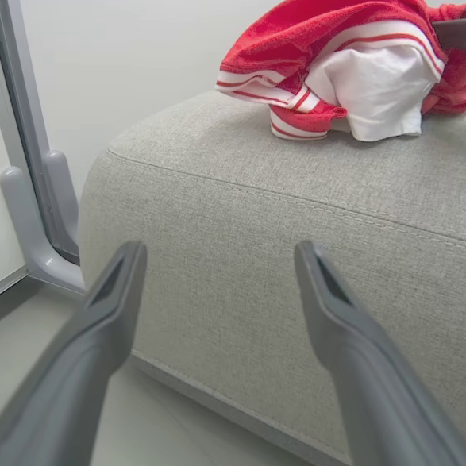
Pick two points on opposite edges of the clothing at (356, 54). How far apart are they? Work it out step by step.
True size: about 16.8 cm
Edge pixels: (219, 75), (439, 43)
Size in the image = sqrt((439 - 219)^2 + (75 - 43)^2) = 222 px
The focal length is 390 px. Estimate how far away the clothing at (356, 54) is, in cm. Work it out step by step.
Distance from the camera = focal length * true size / size in the image = 390 * 16.8 / 222 = 29.5 cm
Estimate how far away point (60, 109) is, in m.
0.63
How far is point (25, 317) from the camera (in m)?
0.65
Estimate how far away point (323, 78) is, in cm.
28.9
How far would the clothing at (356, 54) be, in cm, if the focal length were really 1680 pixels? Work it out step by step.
Distance from the camera = focal length * true size / size in the image = 1680 * 16.8 / 222 = 127.1 cm
